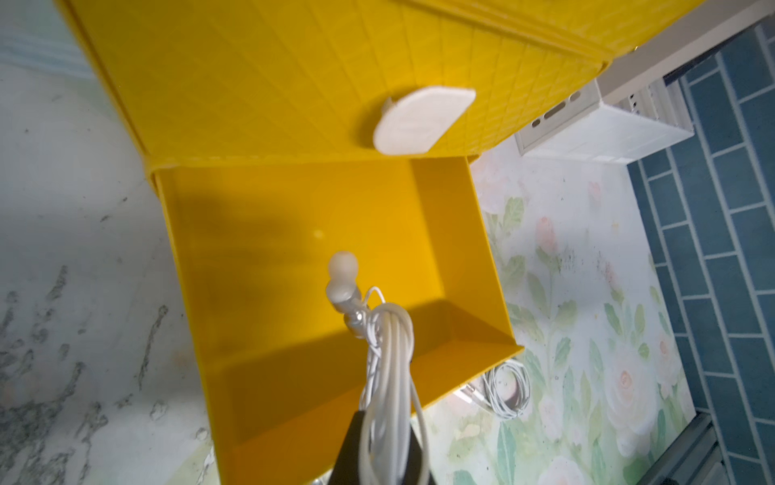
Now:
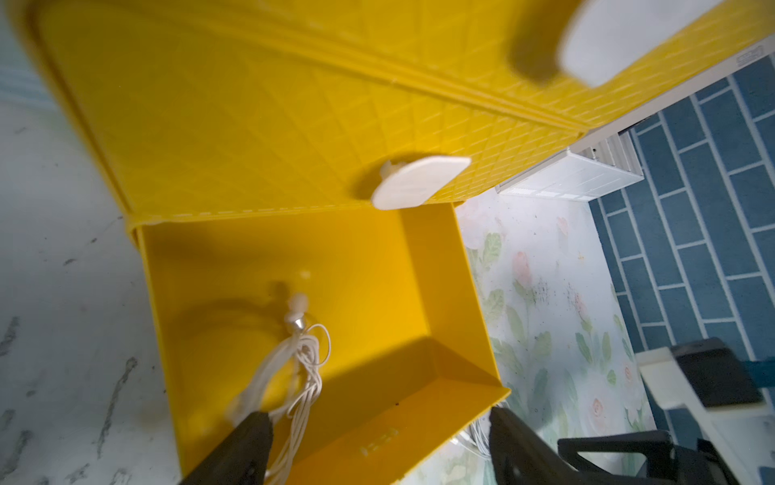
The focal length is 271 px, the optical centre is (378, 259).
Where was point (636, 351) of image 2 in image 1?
[674, 325]
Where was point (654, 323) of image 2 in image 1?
[698, 295]
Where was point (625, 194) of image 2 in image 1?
[671, 154]
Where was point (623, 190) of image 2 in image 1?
[668, 150]
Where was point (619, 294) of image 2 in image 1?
[658, 265]
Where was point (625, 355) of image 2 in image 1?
[661, 329]
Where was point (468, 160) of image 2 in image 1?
[473, 93]
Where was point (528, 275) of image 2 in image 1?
[552, 241]
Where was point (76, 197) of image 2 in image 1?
[107, 160]
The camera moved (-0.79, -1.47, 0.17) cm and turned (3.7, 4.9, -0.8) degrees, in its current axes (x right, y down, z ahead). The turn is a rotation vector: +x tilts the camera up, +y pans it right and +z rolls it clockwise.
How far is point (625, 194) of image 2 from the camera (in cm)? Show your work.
In image 1: (671, 154)
Lens distortion: small
With the camera's turn undone = (671, 154) rotated by (-3.7, -4.9, 0.8) degrees = (621, 185)
Shift in y = 185 - 194 = -9 px, too small to triangulate
Depth ≈ 55.1 cm
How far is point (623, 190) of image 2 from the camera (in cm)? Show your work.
In image 1: (668, 150)
Lens distortion: small
With the camera's turn undone = (668, 150) rotated by (-3.7, -4.9, 0.8) degrees = (618, 181)
Shift in y = 181 - 190 = -9 px, too small to triangulate
Depth ≈ 55.4 cm
